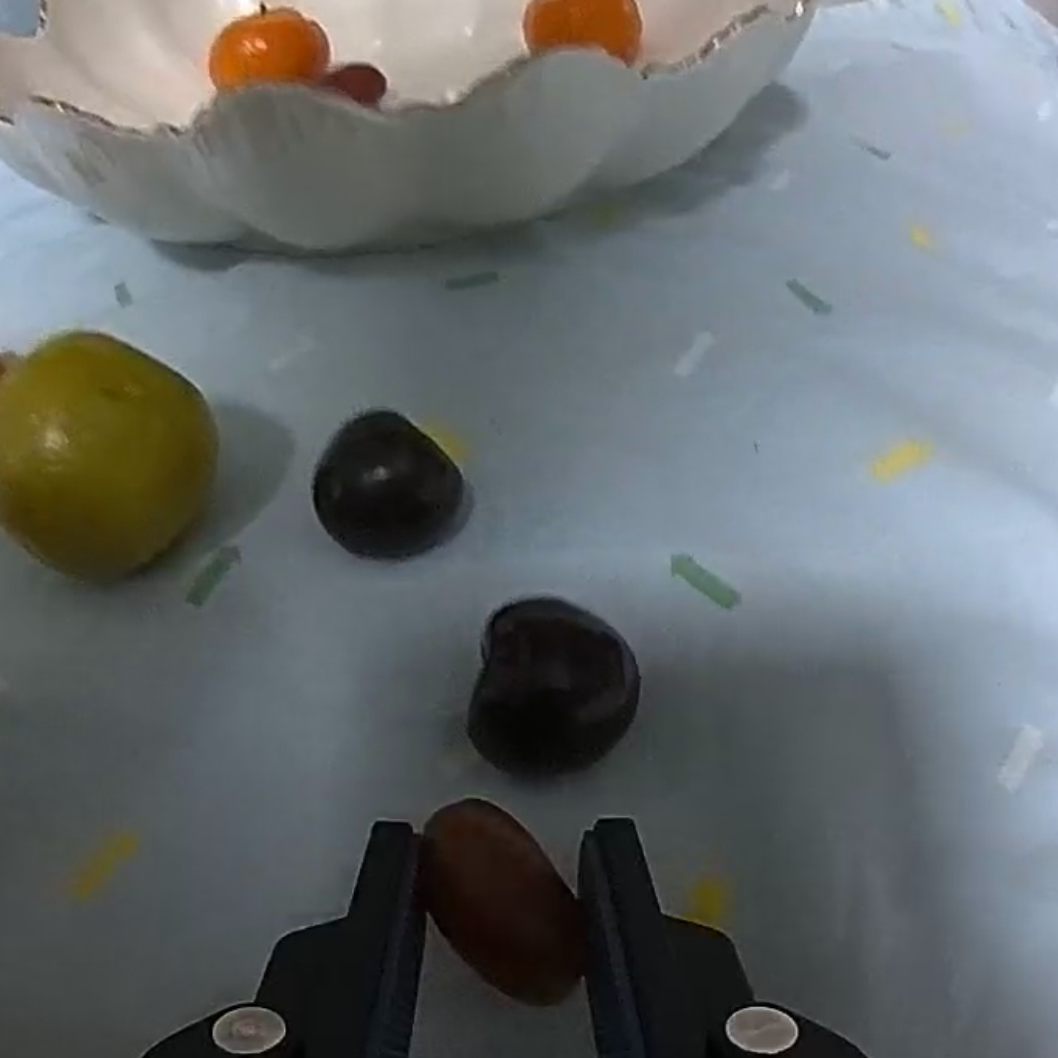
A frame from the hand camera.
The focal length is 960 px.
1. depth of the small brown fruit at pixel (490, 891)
4.4 inches
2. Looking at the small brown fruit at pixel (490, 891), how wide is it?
0.6 inches
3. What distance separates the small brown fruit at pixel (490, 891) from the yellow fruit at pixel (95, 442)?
4.2 inches
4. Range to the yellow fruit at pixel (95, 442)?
6.2 inches
